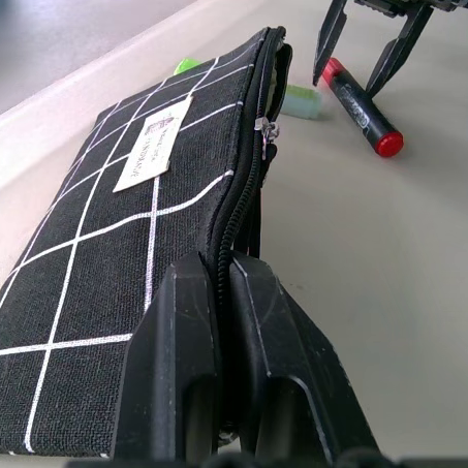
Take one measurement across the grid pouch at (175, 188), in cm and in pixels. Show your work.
True span: about 18.2 cm
Edge pixels: (23, 454), (267, 28)
Apparent span = sqrt((267 - 23)^2 + (454 - 28)^2) = 491 px
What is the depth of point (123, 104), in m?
0.24
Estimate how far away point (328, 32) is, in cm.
29.8
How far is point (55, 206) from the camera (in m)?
0.19
